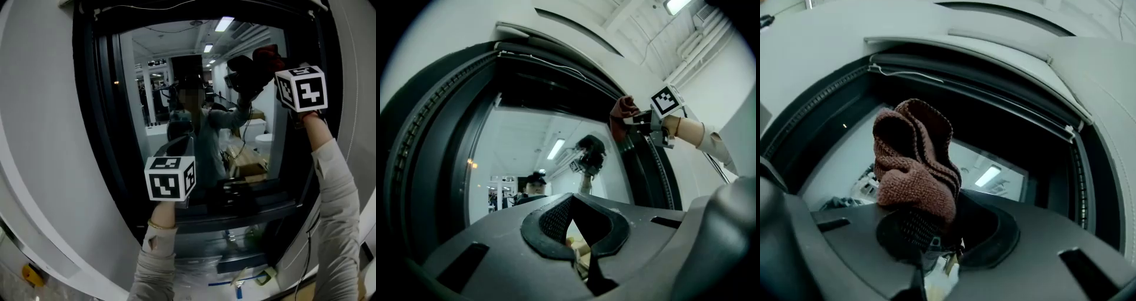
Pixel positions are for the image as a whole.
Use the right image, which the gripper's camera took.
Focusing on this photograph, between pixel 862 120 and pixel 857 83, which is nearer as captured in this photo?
pixel 857 83

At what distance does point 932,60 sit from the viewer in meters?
0.224

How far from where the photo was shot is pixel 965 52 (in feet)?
0.575

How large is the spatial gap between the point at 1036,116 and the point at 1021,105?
1.42 inches

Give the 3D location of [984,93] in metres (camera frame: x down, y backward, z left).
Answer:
(-0.114, -0.195, -0.074)

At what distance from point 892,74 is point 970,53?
0.226 m

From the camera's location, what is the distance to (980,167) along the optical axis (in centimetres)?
38.1

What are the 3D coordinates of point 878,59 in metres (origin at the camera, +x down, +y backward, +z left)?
(-0.328, -0.281, 0.261)

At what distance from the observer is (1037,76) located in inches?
5.68

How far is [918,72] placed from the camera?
237 millimetres

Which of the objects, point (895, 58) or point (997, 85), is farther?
point (895, 58)

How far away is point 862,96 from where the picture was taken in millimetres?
339

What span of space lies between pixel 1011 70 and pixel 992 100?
0.075 m

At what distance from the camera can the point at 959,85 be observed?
0.207m

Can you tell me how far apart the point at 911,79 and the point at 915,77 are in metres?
0.012

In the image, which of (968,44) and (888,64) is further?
(888,64)

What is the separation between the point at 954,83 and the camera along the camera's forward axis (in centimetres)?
20.9

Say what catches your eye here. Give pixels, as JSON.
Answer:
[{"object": "brown knit cloth", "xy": [915, 165]}]
